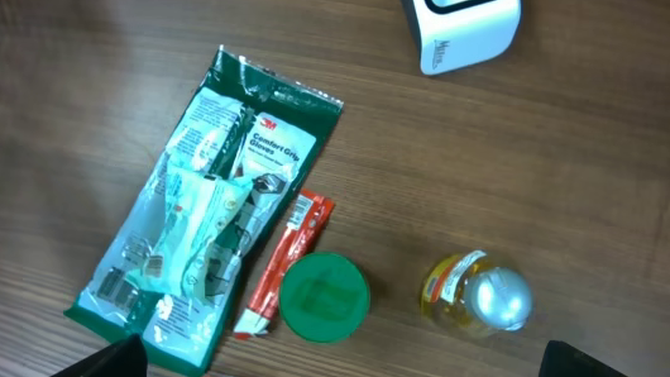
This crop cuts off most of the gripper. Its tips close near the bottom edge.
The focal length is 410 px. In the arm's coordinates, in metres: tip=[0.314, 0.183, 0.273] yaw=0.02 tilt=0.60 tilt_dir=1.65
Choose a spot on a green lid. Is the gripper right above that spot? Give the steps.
Green lid: at (325, 287)
Going straight down, the gripper lands at: (355, 308)
Offset right in the image ≈ -0.023 m
Offset up in the image ≈ 0.014 m
Image right, in the arm's axes = (cos(yaw), sin(yaw)) = (cos(0.02), sin(0.02)) = (1.000, 0.020)
Image up, in the arm's axes = (-sin(yaw), cos(yaw)) = (-0.020, 1.000)
Move = offset right × image right + offset up × image up = -0.023 × (1.000, 0.020) + 0.014 × (-0.020, 1.000) = (-0.023, 0.014) m
Target = tip + move = (0.314, 0.183) + (-0.023, 0.014) = (0.291, 0.197) m
Length of the move = √((-0.023)² + 0.014²) = 0.027 m
Lined up (within 0.02 m)? 0.027 ≥ 0.02, so no
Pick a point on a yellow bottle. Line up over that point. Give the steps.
Yellow bottle: at (477, 294)
Going straight down, the gripper lands at: (355, 308)
Offset right in the image ≈ 0.064 m
Offset up in the image ≈ 0.013 m
Image right, in the arm's axes = (cos(yaw), sin(yaw)) = (cos(0.02), sin(0.02)) = (1.000, 0.020)
Image up, in the arm's axes = (-sin(yaw), cos(yaw)) = (-0.020, 1.000)
Move = offset right × image right + offset up × image up = 0.064 × (1.000, 0.020) + 0.013 × (-0.020, 1.000) = (0.064, 0.014) m
Target = tip + move = (0.314, 0.183) + (0.064, 0.014) = (0.378, 0.197) m
Length of the move = √(0.064² + 0.014²) = 0.066 m
Lined up before the move (within 0.02 m)? 0.066 ≥ 0.02, so no
